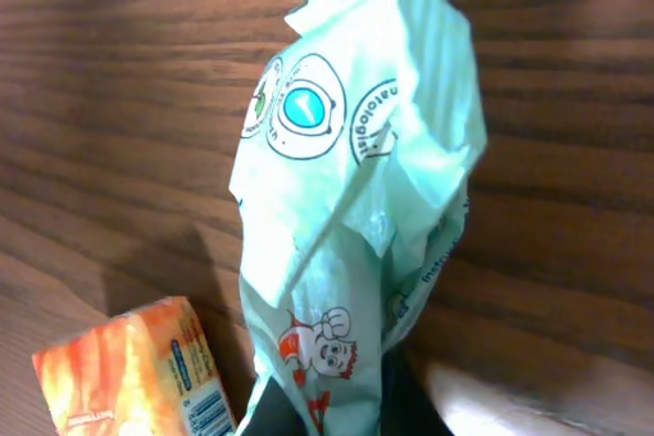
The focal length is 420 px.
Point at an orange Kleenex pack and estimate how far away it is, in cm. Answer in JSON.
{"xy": [128, 378], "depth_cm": 10.5}
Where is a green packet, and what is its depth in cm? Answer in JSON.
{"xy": [363, 142], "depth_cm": 6.8}
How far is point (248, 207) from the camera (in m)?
0.076
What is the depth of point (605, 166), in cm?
8.1
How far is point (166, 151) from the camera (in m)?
0.130
